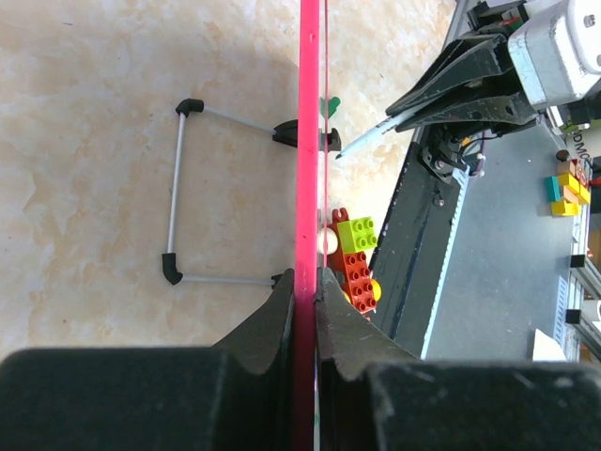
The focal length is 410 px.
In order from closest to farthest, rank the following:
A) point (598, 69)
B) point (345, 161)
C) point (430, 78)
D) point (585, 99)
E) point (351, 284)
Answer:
point (598, 69) < point (585, 99) < point (430, 78) < point (351, 284) < point (345, 161)

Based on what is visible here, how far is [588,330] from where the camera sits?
30.21 inches

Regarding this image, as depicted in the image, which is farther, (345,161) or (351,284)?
(345,161)

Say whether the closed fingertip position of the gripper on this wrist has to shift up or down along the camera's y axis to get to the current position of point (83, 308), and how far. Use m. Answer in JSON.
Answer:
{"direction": "down", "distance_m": 0.039}

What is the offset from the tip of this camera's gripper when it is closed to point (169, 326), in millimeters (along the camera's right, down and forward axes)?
(-105, 59, 168)

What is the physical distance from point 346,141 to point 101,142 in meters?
0.266

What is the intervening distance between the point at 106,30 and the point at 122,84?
4.4 cm

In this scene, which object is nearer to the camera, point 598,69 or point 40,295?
point 598,69

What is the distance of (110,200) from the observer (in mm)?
304

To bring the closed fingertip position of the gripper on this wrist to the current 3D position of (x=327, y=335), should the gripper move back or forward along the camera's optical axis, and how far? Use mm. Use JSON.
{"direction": "back", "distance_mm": 64}

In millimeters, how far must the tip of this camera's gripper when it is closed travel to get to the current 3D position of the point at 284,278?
23

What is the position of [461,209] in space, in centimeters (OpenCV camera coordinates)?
(23.9, -2.4, 59.6)

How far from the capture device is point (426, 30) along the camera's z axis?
617 mm

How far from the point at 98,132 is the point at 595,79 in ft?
1.041

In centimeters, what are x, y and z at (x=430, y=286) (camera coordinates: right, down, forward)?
(16.9, 7.9, 52.5)

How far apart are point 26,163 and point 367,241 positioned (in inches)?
11.35

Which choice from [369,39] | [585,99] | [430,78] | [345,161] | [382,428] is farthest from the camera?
[369,39]

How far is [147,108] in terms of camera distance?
331 mm

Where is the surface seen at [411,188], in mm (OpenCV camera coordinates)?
(147, -49, 532)

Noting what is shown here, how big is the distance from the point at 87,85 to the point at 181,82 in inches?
3.00

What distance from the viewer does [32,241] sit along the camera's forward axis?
0.270 m

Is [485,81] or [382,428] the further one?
[485,81]

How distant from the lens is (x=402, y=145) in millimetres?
538

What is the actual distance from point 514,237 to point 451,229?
191mm

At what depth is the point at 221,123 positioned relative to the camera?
1.220ft

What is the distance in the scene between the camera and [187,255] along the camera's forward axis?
33.4 centimetres

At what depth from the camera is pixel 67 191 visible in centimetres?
28.7
